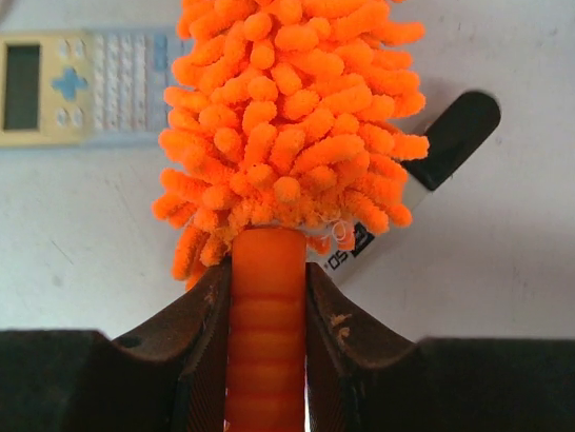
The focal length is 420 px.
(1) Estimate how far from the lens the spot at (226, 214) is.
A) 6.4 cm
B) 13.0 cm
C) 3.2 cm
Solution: B
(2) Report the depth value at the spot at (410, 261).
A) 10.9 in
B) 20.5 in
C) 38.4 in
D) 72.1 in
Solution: A
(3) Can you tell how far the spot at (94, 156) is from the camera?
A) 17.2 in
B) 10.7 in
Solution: B
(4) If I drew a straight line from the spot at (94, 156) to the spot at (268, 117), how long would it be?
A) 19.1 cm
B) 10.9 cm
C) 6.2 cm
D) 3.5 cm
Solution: A
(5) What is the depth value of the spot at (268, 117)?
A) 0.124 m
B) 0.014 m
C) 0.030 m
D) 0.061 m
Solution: A
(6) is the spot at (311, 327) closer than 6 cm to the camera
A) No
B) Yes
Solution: A
